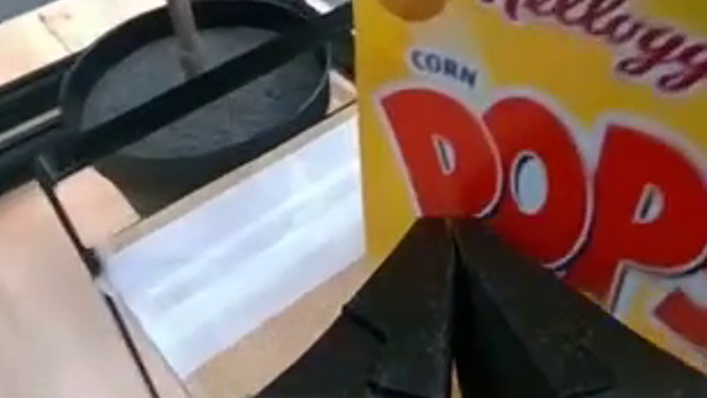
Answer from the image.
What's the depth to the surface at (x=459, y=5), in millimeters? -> approximately 94 millimeters
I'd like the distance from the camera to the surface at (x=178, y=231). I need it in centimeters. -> approximately 20.2 centimeters
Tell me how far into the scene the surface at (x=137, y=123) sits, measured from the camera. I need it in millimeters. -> approximately 186 millimeters
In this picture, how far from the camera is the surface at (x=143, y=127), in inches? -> approximately 7.4 inches
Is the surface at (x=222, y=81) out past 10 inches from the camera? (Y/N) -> N
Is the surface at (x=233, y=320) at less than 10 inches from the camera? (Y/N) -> Y
